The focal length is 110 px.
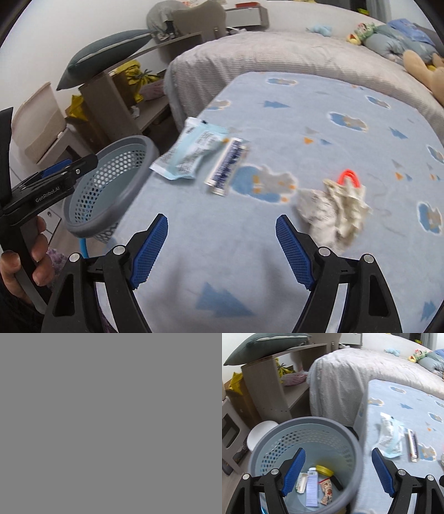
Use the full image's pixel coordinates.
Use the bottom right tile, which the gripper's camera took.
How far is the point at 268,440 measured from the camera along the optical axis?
0.871ft

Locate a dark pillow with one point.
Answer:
(267, 342)

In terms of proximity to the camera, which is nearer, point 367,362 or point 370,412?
point 370,412

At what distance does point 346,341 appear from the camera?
3.971ft

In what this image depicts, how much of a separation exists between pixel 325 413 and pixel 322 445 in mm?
425

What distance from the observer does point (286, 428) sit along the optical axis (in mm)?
301

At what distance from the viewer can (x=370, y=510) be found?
0.418 ft

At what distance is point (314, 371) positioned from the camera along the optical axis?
0.594 metres

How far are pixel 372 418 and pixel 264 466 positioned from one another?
332 mm

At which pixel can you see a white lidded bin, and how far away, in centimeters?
(259, 433), 57.1 centimeters

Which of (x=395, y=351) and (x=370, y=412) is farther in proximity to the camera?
(x=395, y=351)

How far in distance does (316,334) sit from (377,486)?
1.578 metres

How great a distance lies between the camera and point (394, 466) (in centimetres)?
7.7

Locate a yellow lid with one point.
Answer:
[324,469]

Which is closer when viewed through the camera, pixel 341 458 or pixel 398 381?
pixel 341 458

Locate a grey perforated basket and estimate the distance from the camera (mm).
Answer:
[271, 438], 273 mm

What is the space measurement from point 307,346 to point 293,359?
1078mm

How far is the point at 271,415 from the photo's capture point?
64.4 cm

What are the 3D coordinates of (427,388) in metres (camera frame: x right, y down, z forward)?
(0.553, -0.212, 0.431)

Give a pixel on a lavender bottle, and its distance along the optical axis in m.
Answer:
(312, 489), 0.349 m

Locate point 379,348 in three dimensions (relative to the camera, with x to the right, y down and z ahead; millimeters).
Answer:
(798, -1317, 1436)

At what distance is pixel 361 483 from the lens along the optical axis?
6.54 inches
